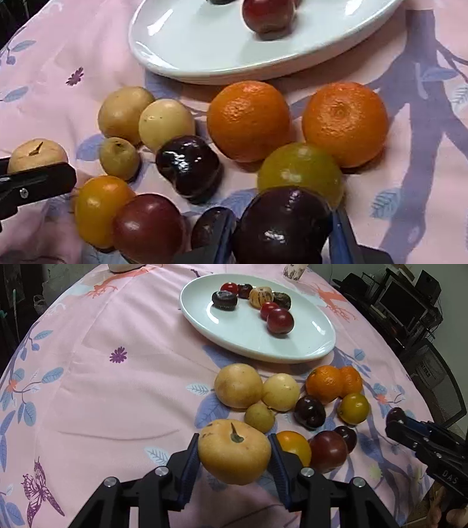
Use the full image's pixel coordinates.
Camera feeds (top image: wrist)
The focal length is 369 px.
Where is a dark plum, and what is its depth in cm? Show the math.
Position in the image: (282, 235)
Edges: (238, 222), (323, 247)
Size in the image = √((323 − 238)² + (247 − 222)²) = 89 px
Real size ≈ 2.8 cm
Depth = focal length × real size ÷ size in the image = 369 × 2.8 ÷ 89 = 11.6 cm
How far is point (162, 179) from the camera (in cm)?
21.7
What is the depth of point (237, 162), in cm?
21.5
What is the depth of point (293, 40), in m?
0.274
